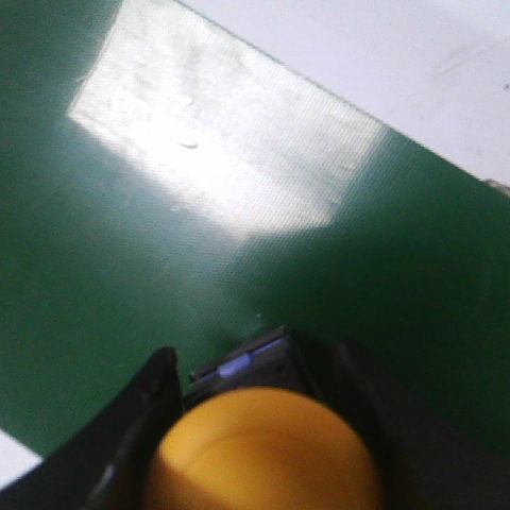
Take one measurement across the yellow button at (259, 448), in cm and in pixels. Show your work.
True size ≈ 3.3 cm
Edges: (158, 448), (366, 448)
Apparent size = 366 - 158 = 208 px
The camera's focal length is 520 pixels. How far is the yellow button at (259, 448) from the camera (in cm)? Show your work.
Distance from the camera = focal length × true size / apparent size = 520 × 3.3 / 208 = 8.2 cm
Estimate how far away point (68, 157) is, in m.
0.17
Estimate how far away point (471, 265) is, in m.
0.16
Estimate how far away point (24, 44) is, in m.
0.17
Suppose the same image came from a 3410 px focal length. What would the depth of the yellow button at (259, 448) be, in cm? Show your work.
Distance from the camera = focal length × true size / apparent size = 3410 × 3.3 / 208 = 54.1 cm
